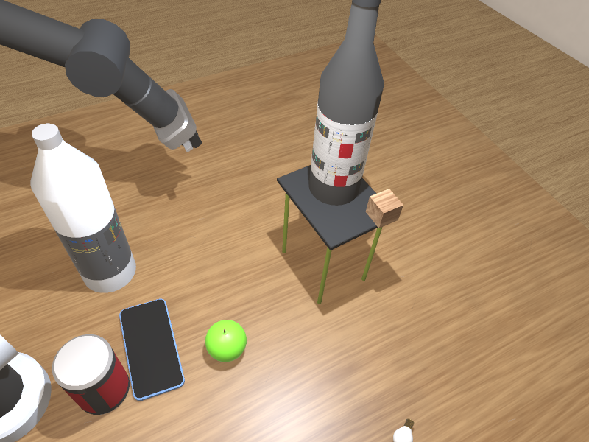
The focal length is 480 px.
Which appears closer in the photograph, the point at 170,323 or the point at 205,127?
the point at 170,323

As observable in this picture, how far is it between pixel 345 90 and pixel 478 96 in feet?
7.662

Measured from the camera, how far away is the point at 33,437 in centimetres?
65.4

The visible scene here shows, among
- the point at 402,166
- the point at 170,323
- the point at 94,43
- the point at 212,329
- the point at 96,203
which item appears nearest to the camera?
the point at 94,43

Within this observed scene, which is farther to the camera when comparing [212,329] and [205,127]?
[205,127]

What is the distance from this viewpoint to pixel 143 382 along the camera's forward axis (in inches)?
27.54

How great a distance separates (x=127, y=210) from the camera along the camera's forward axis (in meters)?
0.905

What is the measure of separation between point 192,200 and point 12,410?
448 mm

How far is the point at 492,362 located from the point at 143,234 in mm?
628

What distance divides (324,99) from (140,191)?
504 mm

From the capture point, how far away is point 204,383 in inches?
28.01

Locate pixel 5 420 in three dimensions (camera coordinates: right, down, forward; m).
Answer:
(-0.381, 0.263, 0.633)

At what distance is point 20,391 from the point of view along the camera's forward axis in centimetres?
65.3

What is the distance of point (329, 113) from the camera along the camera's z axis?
1.887ft

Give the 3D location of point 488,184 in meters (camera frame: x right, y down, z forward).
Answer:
(0.403, -0.076, 0.996)

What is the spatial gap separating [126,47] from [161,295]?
15.28 inches

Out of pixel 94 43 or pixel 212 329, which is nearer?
pixel 94 43

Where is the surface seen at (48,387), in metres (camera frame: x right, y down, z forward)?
(-0.349, 0.235, 0.680)

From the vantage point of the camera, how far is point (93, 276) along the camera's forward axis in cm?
75.5

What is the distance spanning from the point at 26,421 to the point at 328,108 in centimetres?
56.8

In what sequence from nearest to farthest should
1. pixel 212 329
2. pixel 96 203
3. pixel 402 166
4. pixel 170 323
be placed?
pixel 96 203
pixel 212 329
pixel 170 323
pixel 402 166

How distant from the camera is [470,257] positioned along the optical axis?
879 mm

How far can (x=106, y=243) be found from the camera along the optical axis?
0.709 metres
